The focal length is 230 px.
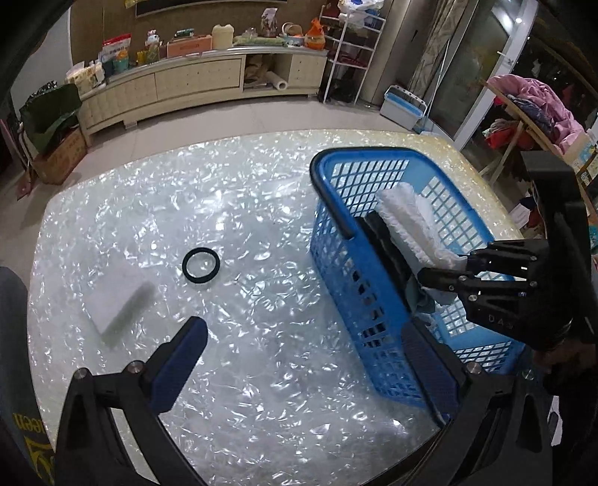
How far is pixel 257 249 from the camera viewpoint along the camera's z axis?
285mm

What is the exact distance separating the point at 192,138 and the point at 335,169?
1160 millimetres

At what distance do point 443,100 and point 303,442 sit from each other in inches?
97.45

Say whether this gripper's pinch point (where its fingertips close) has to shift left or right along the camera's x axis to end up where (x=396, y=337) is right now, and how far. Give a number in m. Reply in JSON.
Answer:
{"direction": "right", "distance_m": 0.061}

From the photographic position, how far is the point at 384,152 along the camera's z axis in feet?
0.72

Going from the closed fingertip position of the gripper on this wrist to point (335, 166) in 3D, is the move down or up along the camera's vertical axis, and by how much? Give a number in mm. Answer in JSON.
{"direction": "up", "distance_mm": 115}

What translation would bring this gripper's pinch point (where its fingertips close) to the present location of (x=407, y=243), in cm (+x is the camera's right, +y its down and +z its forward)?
(9.1, -4.1, 5.5)

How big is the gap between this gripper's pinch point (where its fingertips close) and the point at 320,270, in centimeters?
14.3

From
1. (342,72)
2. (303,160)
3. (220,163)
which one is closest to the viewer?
(220,163)

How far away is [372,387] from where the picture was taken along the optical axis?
0.727 feet

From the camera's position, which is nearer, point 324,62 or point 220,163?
point 220,163

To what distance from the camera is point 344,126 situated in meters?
1.35

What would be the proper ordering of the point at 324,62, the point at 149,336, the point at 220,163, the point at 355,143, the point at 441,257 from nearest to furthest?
the point at 441,257 < the point at 149,336 < the point at 220,163 < the point at 355,143 < the point at 324,62

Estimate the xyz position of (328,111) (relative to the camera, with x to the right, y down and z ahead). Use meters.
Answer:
(0.182, -0.990, 1.415)

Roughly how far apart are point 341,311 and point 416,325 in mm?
158

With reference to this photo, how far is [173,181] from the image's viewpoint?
1.038ft

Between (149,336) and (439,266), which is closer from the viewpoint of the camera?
(439,266)

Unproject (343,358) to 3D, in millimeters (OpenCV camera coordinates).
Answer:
(46, 122, 236)

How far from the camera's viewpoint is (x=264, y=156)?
37.8 cm

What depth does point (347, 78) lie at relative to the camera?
1504 mm

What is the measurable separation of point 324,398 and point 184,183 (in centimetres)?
35.6

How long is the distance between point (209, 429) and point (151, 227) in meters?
0.27

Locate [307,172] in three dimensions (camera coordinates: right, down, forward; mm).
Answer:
(7, -132, 374)

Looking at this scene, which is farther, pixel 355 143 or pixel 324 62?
pixel 324 62

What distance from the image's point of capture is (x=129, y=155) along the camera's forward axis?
0.90 m

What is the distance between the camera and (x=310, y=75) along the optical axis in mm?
1292

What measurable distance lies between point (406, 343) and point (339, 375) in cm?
15.5
